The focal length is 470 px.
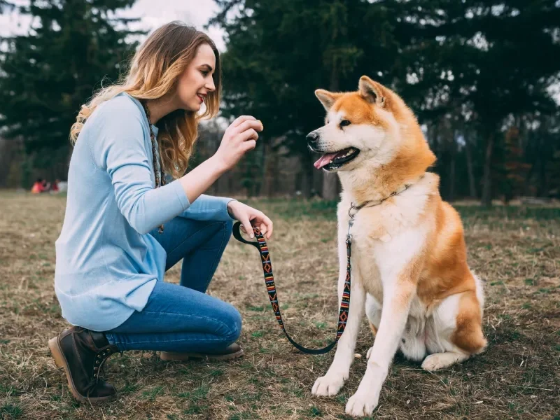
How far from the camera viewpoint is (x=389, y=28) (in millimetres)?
8896

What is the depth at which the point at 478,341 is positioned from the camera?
243 centimetres

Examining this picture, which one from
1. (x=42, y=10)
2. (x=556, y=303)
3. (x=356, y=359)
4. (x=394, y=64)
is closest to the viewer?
(x=356, y=359)

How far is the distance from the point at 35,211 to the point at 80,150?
10.2 meters

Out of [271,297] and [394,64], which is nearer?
[271,297]

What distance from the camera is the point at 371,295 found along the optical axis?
2.42m

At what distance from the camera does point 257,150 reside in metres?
22.2

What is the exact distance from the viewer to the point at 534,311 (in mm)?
3169

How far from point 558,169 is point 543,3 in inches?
559

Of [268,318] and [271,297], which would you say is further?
[268,318]

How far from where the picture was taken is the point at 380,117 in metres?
2.46

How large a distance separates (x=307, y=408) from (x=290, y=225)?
222 inches

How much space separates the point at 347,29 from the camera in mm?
8851

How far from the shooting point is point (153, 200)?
70.3 inches

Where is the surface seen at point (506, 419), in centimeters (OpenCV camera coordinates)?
(93, 86, 196)

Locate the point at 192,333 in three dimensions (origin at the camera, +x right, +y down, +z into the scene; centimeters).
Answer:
(-41, 58, 218)

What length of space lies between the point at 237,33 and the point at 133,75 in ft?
34.7

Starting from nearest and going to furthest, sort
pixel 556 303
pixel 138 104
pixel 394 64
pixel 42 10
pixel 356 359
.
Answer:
1. pixel 138 104
2. pixel 356 359
3. pixel 556 303
4. pixel 394 64
5. pixel 42 10

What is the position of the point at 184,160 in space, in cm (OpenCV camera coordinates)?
(-54, -28, 262)

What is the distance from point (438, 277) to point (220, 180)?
19.1 m

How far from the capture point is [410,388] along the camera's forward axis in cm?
223

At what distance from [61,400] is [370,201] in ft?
5.66
